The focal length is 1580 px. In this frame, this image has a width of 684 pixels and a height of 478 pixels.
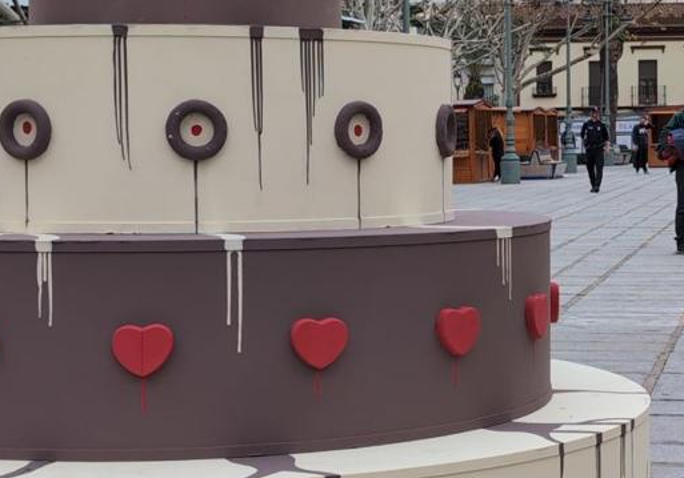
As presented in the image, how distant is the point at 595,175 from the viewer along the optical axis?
114ft

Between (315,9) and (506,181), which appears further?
(506,181)

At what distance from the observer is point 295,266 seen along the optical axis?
4199 mm

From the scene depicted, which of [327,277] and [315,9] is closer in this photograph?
[327,277]

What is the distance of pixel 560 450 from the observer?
4348mm

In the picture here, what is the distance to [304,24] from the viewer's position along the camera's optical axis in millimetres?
4980

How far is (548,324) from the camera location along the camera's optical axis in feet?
16.4

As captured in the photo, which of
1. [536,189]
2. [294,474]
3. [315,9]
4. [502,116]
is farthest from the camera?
[502,116]

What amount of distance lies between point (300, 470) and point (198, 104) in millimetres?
1060

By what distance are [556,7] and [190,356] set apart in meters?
59.5

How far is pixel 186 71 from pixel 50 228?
58 cm

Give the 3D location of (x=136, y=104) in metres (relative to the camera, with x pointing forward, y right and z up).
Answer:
(4.39, -0.56, 0.37)

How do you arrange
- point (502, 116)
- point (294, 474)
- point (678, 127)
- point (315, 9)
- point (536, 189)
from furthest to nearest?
point (502, 116) → point (536, 189) → point (678, 127) → point (315, 9) → point (294, 474)

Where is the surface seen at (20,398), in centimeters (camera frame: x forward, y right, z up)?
(421, -84, -42)

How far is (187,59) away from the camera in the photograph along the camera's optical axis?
4.39 metres

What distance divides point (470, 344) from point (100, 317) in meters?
1.04

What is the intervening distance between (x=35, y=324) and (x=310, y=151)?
91cm

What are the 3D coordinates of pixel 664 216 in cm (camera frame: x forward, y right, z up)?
(2592, 536, 38)

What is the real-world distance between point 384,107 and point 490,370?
84 cm

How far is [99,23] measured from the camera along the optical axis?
4736mm

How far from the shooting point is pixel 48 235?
4.37 metres

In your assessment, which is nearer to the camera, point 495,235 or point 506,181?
point 495,235

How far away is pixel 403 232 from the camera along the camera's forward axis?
439cm
